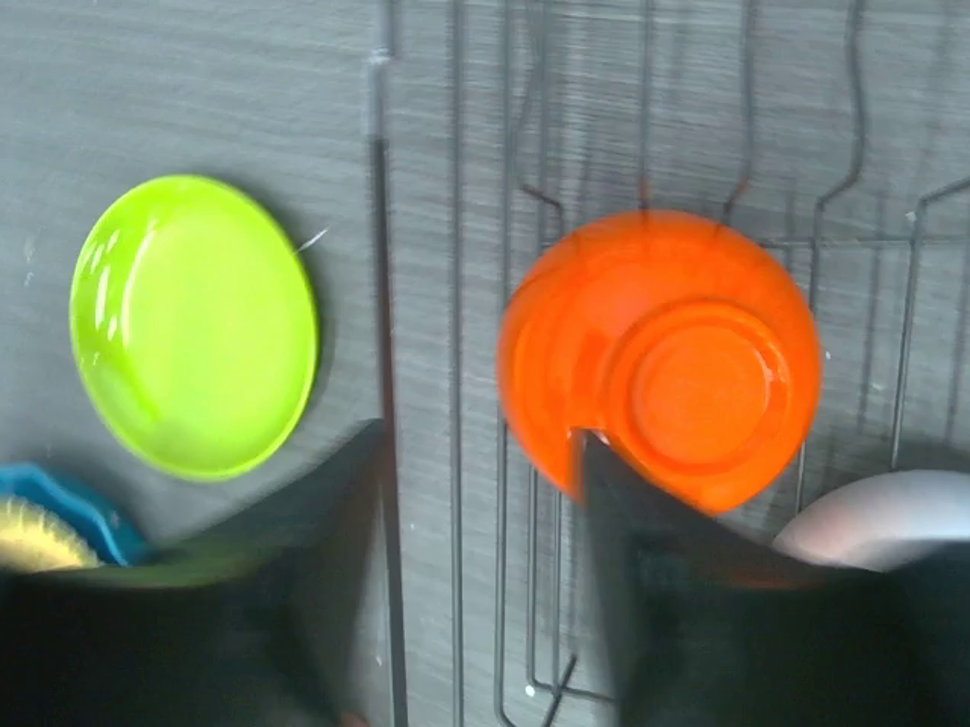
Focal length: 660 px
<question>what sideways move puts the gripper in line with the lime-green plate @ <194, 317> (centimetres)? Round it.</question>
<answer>Roughly 15cm to the left for the lime-green plate @ <194, 317>.</answer>
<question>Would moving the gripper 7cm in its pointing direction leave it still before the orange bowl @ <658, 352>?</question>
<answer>No.</answer>
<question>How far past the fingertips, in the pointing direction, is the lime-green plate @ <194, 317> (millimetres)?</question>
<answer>153mm from the fingertips.</answer>
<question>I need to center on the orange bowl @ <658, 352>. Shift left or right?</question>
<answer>Confirmed: right.</answer>
